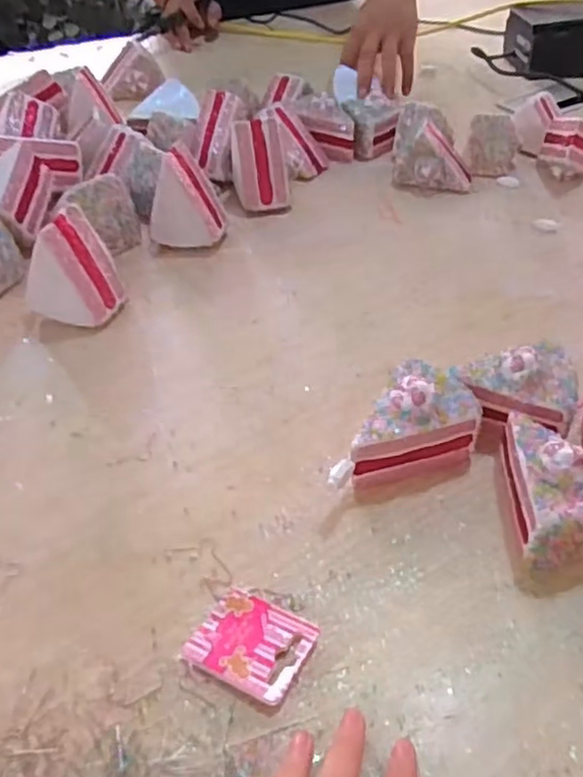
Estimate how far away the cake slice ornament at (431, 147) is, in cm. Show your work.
Endpoints: (426, 103), (426, 190)
Actual size ≈ 9.9 cm
Size in pixels = 190 - 103 = 87 px
Focal length ≈ 650 px
Distance from the camera = focal length × actual size / size in pixels = 650 × 9.9 / 87 = 74.0 cm
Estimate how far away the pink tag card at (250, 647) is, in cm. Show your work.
Endpoints: (196, 628), (294, 681)
Actual size ≈ 5.8 cm
Size in pixels = √((294 - 196)² + (681 - 628)²) = 111 px
Distance from the camera = focal length × actual size / size in pixels = 650 × 5.8 / 111 = 34.0 cm
